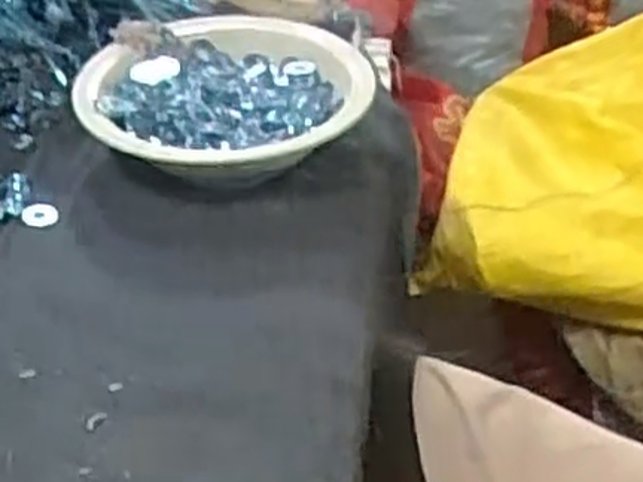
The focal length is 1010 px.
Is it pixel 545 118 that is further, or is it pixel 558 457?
pixel 545 118

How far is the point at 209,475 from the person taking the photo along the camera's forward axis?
400mm

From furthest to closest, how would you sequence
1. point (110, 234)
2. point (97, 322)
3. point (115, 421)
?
point (110, 234) → point (97, 322) → point (115, 421)

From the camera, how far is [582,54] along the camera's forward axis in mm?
921

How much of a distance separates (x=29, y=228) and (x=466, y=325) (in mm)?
398

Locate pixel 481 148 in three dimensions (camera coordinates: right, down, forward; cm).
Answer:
(13.4, -7.8, 85.4)

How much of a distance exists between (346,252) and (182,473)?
17.4 centimetres

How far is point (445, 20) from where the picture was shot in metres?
1.163

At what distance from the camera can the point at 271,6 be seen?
78.7 centimetres

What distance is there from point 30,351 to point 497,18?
89.1 cm

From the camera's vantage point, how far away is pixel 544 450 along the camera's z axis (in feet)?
1.710

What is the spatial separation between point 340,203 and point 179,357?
0.544ft

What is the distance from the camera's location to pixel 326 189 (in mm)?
589

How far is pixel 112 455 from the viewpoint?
16.05 inches

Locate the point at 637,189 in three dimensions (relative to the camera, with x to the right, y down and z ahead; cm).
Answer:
(23.3, -3.8, 76.0)

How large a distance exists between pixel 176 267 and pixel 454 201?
340mm

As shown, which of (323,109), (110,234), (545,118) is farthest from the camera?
(545,118)

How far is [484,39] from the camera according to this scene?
1.220 meters

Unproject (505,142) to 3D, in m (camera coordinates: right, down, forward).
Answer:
(0.154, -0.083, 0.859)

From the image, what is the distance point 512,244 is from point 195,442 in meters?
0.396

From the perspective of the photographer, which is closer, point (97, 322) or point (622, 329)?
point (97, 322)

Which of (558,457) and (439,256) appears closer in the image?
(558,457)

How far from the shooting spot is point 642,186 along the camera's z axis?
75.9 centimetres
